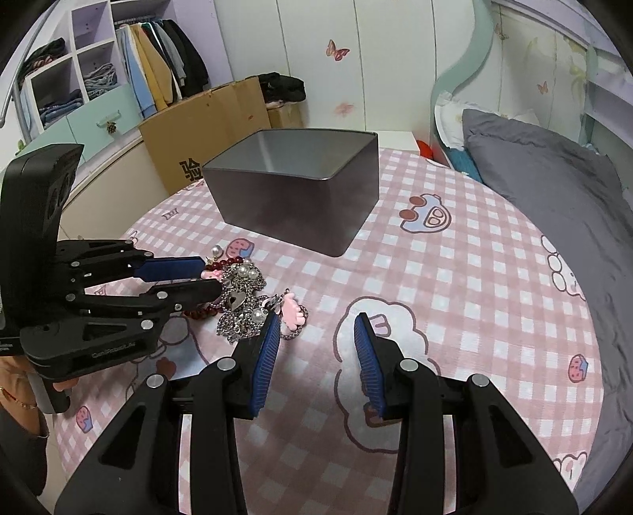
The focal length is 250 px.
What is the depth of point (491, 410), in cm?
5.0
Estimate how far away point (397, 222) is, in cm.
20.5
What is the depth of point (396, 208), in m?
0.218
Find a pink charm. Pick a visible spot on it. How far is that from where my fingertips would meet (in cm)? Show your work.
Where the fingertips would meet: at (317, 325), depth ≈ 12.9 cm
Pink charm: at (293, 319), depth ≈ 15.0 cm
Forward = object depth - fingertip depth = 15.0 - 12.9 = 2.1 cm
Right of the fingertips ≈ -1.5 cm
Down from the fingertips ≈ 0.2 cm
Distance = sqrt(forward^2 + right^2 + down^2) = sqrt(2.1^2 + (-1.5)^2 + 0.2^2) = 2.6 cm
